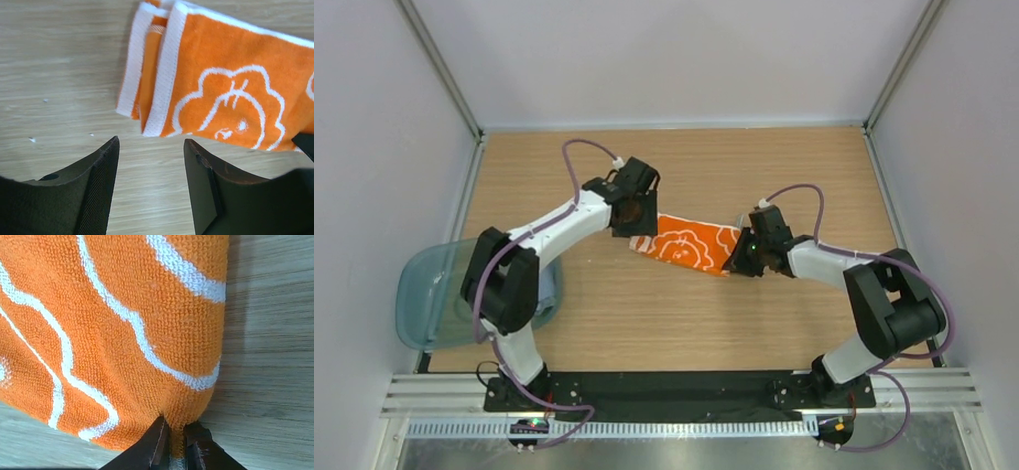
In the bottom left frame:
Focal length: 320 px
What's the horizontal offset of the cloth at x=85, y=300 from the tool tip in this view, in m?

Should be 0.038 m left.

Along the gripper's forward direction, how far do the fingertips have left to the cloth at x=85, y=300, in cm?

3.1 cm ahead.

